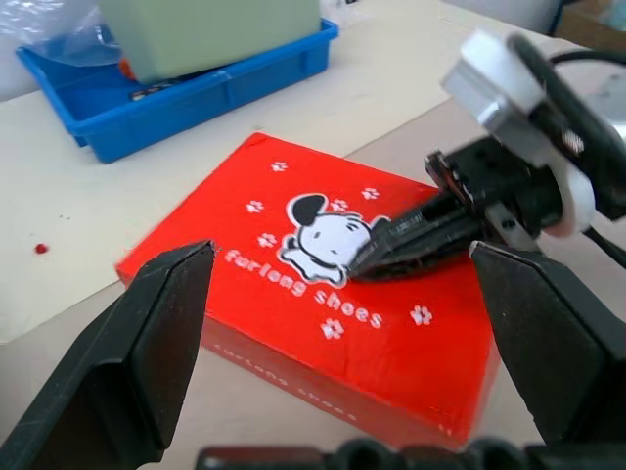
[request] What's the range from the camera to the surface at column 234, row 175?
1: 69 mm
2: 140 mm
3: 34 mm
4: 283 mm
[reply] 4
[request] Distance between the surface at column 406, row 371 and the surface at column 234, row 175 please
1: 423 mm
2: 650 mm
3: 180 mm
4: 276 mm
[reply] 3
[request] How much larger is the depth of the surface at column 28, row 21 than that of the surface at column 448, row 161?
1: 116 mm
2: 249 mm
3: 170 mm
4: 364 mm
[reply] 2
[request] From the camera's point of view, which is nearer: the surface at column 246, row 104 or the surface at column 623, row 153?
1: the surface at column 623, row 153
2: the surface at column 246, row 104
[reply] 1
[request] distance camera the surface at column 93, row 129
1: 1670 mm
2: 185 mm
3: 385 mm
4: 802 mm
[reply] 3
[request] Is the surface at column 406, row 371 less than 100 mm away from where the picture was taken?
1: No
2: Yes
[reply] 1
